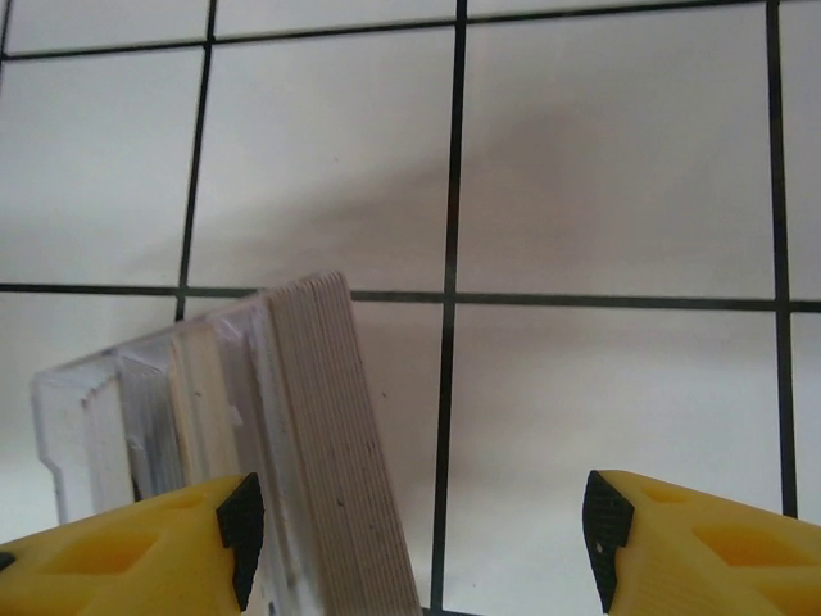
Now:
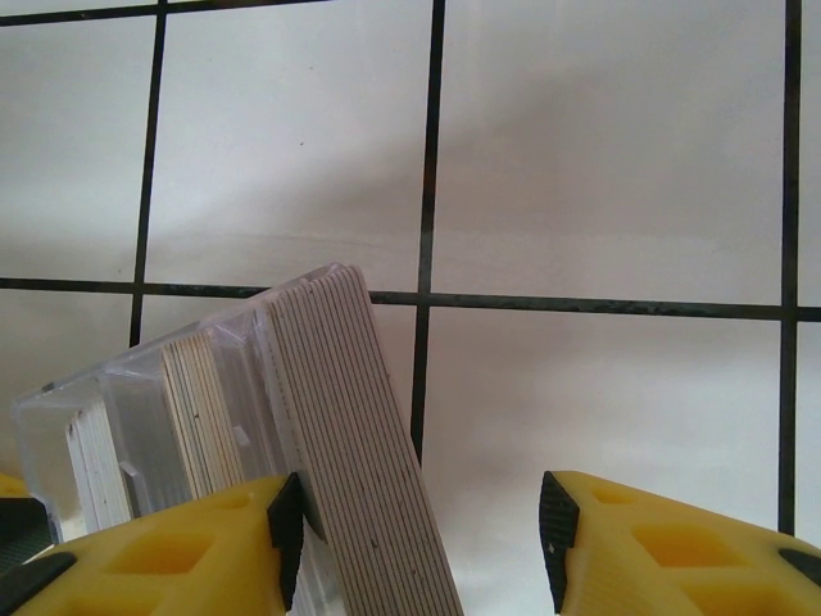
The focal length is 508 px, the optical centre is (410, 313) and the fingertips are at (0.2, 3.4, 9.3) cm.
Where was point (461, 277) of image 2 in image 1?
[483, 278]
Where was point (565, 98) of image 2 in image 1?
[570, 125]
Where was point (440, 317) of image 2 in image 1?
[465, 314]
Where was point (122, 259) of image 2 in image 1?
[167, 266]
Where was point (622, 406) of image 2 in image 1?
[631, 399]
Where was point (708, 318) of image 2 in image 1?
[709, 311]
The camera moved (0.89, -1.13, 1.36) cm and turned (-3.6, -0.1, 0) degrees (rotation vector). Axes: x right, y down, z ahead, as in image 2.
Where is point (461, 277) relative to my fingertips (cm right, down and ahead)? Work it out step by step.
In image 1: (483, 278)
Lens distortion: small
Corrected for the turn = (483, 278) rotated by (3.6, 0.1, 0) degrees = (484, 246)
Parallax in y = 246 - 277 = -31 px
Pixels from centre = 246 - 313 = -67 px
Depth = (focal length * move down - pixels from centre * move ahead) / parallax = (508 * (-1.13) - (-67) * 1.36) / (-31) = (-574.04 - (-91.12)) / (-31) = -482.92 / (-31) = 15.6 cm
Right of the camera = (x - centre x) * depth / focal length = (461 - 410) * 15.6 / 508 = 1.6 cm
Down from the camera = (y - centre y) * depth / focal length = (277 - 313) * 15.6 / 508 = -1.1 cm
From the fingertips = (right, down, depth) - fingertips = (1.6, -1.1, 15.6) - (0.2, 3.4, 9.3) = (1.4, -4.5, 6.3) cm
Would closing now pinch that exact spot? no
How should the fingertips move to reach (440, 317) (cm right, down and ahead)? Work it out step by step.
In image 1: (465, 314)
Lens distortion: small
Corrected for the turn = (465, 314) rotated by (3.6, 0.1, 0) degrees = (466, 282)
Parallax in y = 282 - 317 = -35 px
Pixels from centre = 282 - 313 = -31 px
Depth = (focal length * move down - pixels from centre * move ahead) / parallax = (508 * (-1.13) - (-31) * 1.36) / (-35) = (-574.04 - (-42.16)) / (-35) = -531.88 / (-35) = 15.2 cm
Right of the camera = (x - centre x) * depth / focal length = (440 - 410) * 15.2 / 508 = 0.9 cm
Down from the camera = (y - centre y) * depth / focal length = (317 - 313) * 15.2 / 508 = 0.1 cm
From the fingertips = (right, down, depth) - fingertips = (0.9, 0.1, 15.2) - (0.2, 3.4, 9.3) = (0.7, -3.3, 5.9) cm
Would closing now pinch that exact spot? no
